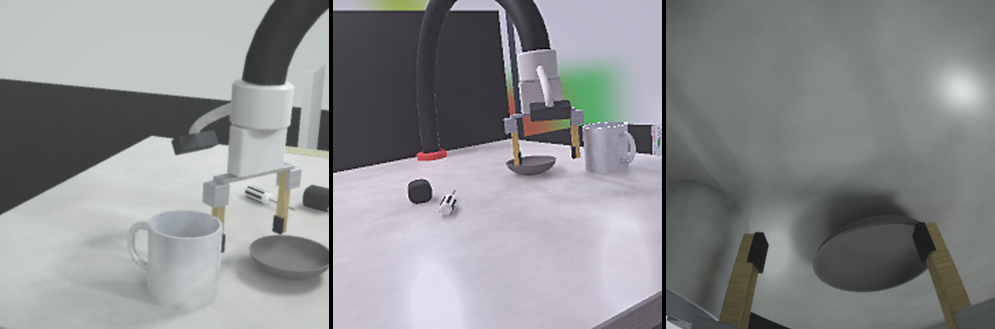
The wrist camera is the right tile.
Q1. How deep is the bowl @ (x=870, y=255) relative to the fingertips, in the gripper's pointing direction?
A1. 0.026 m

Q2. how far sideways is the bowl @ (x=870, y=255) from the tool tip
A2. 0.030 m right

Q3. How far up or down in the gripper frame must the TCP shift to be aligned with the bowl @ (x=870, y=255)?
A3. 0.063 m down

